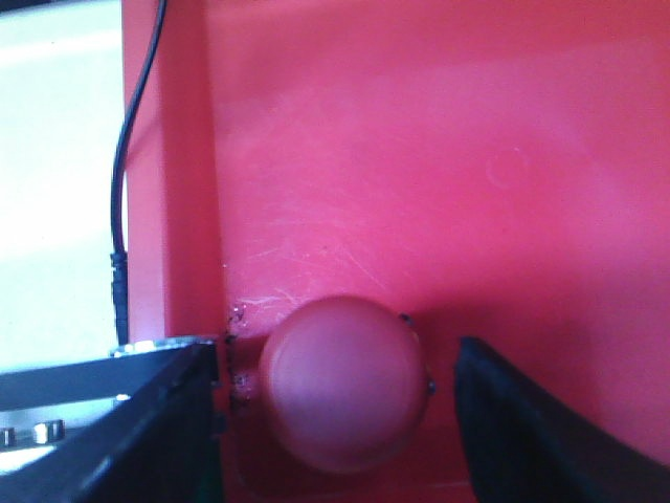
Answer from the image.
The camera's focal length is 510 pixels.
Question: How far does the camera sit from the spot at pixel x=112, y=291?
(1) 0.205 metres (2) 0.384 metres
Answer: (1) 0.205 metres

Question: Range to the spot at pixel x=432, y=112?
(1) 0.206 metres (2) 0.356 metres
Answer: (1) 0.206 metres

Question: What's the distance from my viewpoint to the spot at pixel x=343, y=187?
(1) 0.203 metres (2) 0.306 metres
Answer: (1) 0.203 metres

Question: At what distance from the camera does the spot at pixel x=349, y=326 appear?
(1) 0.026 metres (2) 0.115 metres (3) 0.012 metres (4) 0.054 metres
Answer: (2) 0.115 metres

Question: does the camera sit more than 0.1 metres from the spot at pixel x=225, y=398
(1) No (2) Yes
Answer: (2) Yes

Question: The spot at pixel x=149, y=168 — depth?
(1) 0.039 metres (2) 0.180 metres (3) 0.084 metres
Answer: (2) 0.180 metres

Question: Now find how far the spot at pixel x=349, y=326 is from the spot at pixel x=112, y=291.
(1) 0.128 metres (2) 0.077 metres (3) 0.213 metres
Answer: (1) 0.128 metres

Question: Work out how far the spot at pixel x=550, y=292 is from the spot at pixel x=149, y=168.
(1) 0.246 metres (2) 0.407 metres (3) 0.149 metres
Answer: (3) 0.149 metres

